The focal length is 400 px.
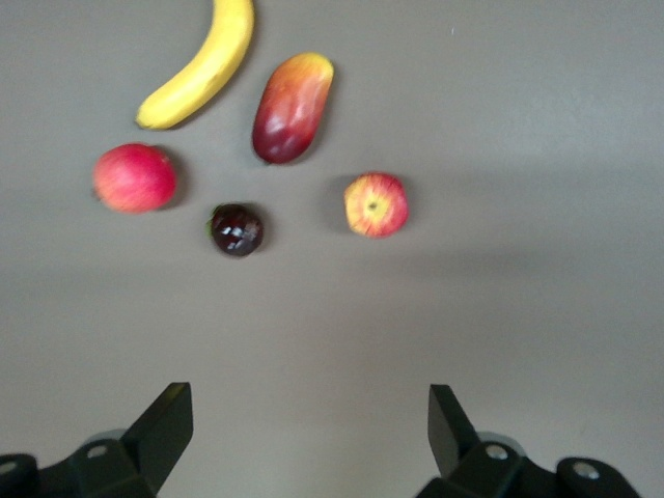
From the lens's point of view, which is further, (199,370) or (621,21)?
(199,370)

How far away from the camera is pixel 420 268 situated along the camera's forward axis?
1.602ft

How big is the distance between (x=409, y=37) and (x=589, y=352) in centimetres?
44.0

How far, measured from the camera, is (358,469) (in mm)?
559

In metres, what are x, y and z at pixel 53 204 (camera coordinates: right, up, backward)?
(-0.341, 0.059, -0.482)

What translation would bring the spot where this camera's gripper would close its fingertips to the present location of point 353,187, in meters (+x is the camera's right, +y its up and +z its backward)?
(0.029, 0.130, -0.249)

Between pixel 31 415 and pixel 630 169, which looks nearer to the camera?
pixel 630 169

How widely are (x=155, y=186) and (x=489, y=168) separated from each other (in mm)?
368

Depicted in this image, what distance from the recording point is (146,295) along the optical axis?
50.6 cm

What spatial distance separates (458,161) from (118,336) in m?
0.477

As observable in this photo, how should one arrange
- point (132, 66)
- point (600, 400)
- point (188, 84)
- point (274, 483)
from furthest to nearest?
point (274, 483) > point (600, 400) > point (132, 66) > point (188, 84)

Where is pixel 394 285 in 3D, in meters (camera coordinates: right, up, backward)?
(0.073, -0.040, -0.494)

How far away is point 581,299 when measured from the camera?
19.33 inches

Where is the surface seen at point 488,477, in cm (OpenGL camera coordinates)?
(3.6, -5.3, -9.4)

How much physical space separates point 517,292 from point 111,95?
52.9 cm

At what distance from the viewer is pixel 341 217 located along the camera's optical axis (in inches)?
18.77

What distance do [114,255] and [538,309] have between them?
0.530m

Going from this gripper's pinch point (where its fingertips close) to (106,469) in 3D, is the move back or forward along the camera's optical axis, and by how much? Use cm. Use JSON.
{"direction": "back", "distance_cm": 6.7}

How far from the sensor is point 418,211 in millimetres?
472

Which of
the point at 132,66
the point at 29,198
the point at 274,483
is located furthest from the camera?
the point at 274,483

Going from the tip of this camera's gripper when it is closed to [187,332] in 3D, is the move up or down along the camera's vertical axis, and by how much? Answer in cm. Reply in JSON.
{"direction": "down", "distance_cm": 4.0}

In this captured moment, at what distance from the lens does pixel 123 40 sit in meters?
0.437

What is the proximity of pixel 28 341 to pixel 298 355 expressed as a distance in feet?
1.172

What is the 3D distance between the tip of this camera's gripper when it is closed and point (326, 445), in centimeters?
43.6

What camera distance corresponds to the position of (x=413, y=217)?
18.68 inches

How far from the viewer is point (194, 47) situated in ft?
1.435
